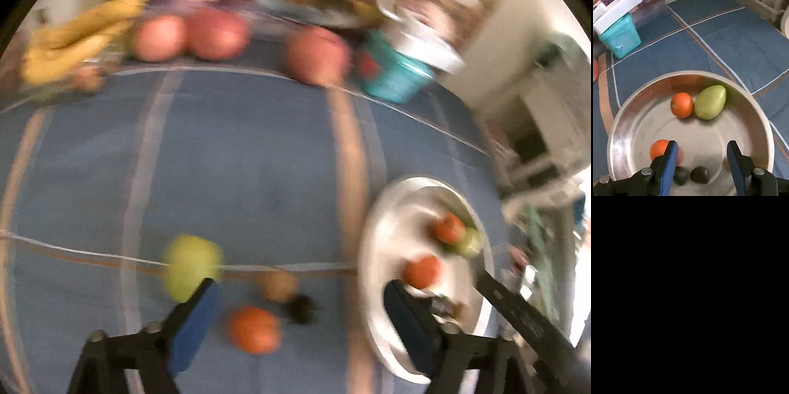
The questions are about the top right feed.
Find the real distance, not the image one, between the orange fruit at 681,104 and the point at 657,88.
=> 5.4 centimetres
which one is more distant the green mango at 711,102 or the teal box at 621,40
=> The teal box
Check whether the distance from the camera to the steel bowl at 625,134 exceeds 42 centimetres.
=> No
Depth estimate for the orange fruit at 681,104, please.
=> 19.5 centimetres
depth of the point at 657,88
=> 22.2 centimetres
How do the point at 760,146 and the point at 594,139 compare, which is closer to the camera?
=> The point at 760,146
Taking 50 centimetres as the threshold, is the point at 769,67 beyond it from the camera?
=> No
